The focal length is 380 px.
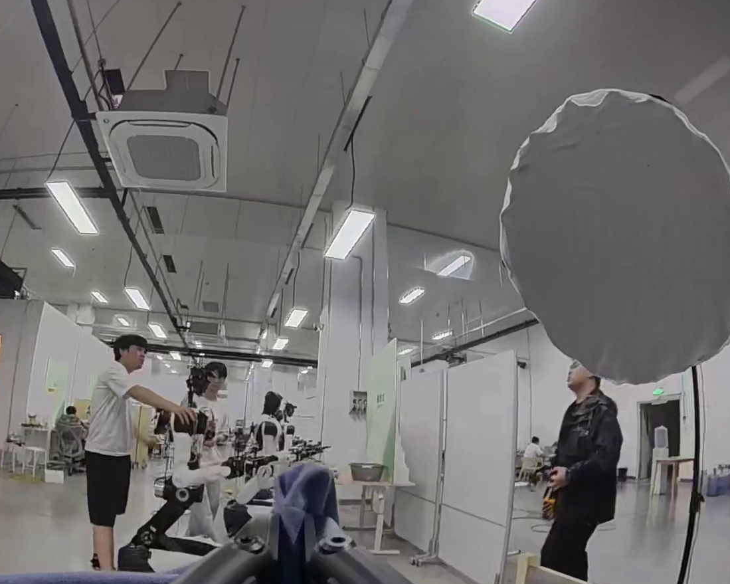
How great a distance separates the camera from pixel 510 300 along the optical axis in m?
9.345

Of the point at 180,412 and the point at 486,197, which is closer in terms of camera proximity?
the point at 180,412

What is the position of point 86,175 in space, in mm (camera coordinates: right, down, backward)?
(-4420, -2187, -4957)

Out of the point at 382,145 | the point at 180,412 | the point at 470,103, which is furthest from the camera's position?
the point at 382,145

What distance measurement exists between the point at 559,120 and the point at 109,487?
278.0 centimetres

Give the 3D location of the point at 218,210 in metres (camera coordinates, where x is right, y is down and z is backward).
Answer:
(-2.757, -1.651, -6.892)

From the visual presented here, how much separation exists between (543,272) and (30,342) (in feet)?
24.919

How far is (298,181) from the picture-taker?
641.2cm

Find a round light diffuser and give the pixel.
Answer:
[626, 241]

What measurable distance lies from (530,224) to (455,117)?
4.581m

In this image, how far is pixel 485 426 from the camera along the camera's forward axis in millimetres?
2704

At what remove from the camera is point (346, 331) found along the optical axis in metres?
6.478

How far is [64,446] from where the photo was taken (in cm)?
451.9

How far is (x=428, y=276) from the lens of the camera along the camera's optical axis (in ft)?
28.458

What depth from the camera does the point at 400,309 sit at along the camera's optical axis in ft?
30.414

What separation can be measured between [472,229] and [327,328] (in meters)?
3.817

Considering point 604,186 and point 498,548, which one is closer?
point 604,186

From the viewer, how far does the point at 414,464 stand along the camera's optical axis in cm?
359.5
